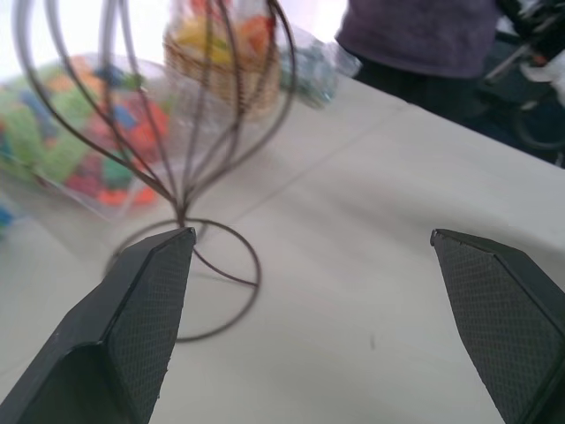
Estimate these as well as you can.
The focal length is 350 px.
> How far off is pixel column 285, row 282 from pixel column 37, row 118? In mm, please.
318 millimeters
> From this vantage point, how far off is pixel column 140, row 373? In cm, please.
6.6 centimeters
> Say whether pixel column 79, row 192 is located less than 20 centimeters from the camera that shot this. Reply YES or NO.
NO
